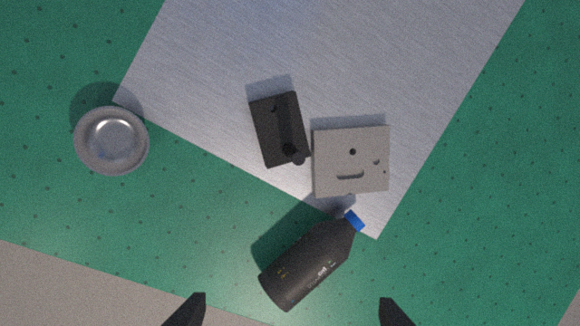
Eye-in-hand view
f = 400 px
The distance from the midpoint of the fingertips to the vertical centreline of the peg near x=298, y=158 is 0.08 m.
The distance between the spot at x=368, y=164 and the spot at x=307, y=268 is 0.16 m.
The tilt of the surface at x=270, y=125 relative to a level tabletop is 0 degrees.
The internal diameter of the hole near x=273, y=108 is 0.01 m.
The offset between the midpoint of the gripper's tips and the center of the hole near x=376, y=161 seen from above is 0.21 m.
